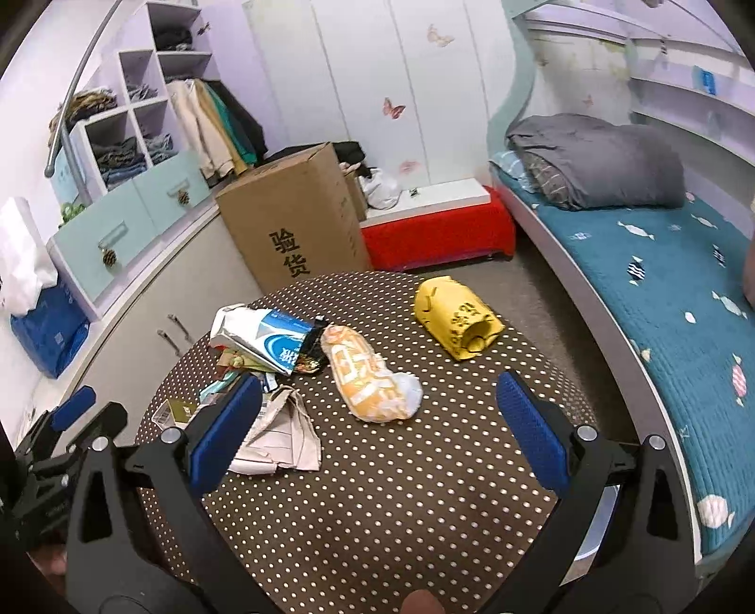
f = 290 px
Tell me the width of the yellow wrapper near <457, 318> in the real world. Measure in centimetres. Around 6.5 cm, I'd say.
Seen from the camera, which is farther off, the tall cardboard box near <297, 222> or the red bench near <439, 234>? I'd go with the red bench.
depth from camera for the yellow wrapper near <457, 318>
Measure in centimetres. The depth is 27.7 cm.
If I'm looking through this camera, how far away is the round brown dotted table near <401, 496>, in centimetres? Estimated at 19.6 cm.
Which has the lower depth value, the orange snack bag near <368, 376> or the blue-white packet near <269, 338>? Should be the orange snack bag.
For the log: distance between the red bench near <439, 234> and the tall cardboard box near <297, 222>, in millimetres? About 720 mm, straight-line.
